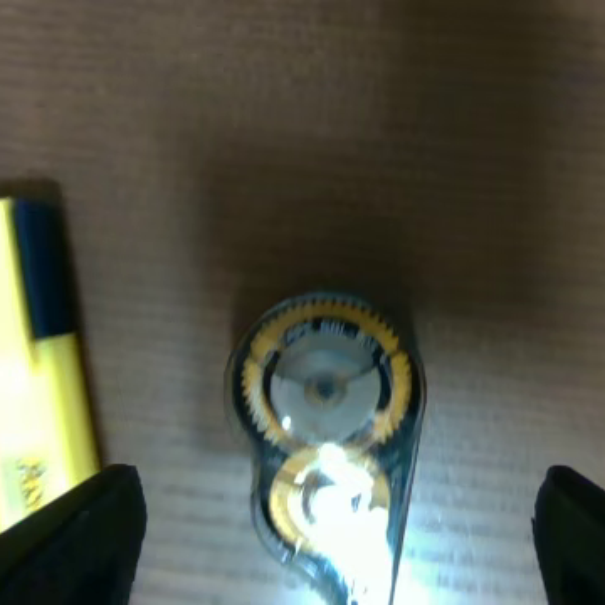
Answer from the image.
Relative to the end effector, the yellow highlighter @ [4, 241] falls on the left.
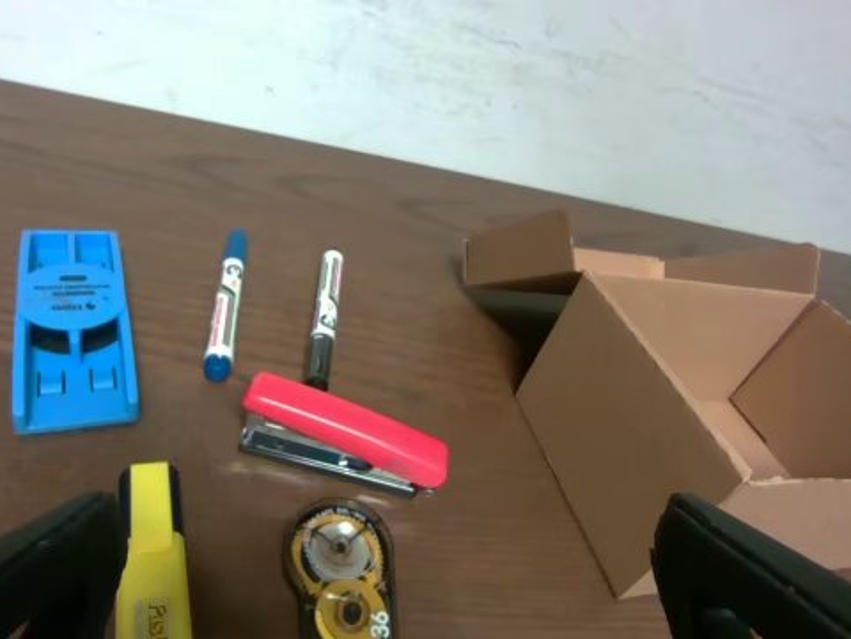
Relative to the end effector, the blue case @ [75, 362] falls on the left.
